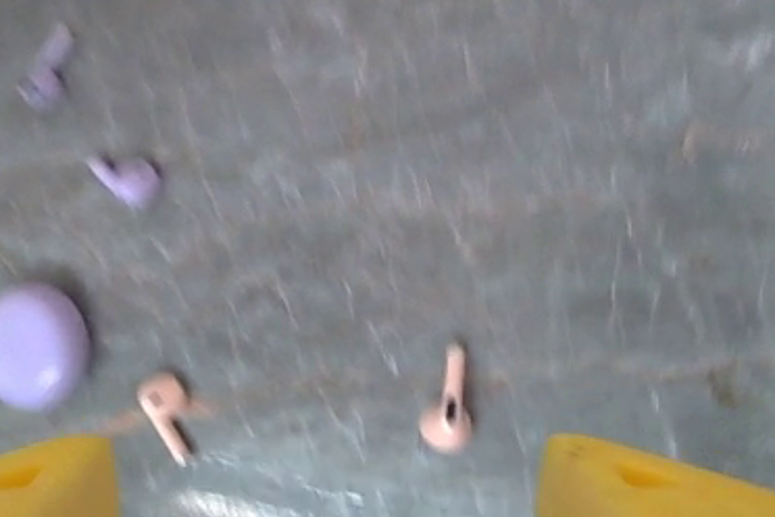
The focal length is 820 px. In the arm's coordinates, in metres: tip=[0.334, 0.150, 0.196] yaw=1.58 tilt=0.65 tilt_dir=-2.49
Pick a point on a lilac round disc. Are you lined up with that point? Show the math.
Lilac round disc: at (32, 347)
Going straight down, the gripper lands at: (561, 300)
Offset right in the image ≈ -0.197 m
Offset up in the image ≈ -0.024 m
Image right, in the arm's axes = (cos(yaw), sin(yaw)) = (cos(1.58), sin(1.58)) = (-0.009, 1.000)
Image up, in the arm's axes = (-sin(yaw), cos(yaw)) = (-1.000, -0.009)
Move = offset right · image right + offset up · image up = -0.197 · (-0.009, 1.000) + (-0.024) · (-1.000, -0.009) = (0.026, -0.197) m
New position = tip + move = (0.334, 0.150) + (0.026, -0.197) = (0.360, -0.047) m
Distance to move = √(0.026² + (-0.197)²) = 0.199 m
Lined up (within 0.02 m)? 0.199 ≥ 0.02, so no
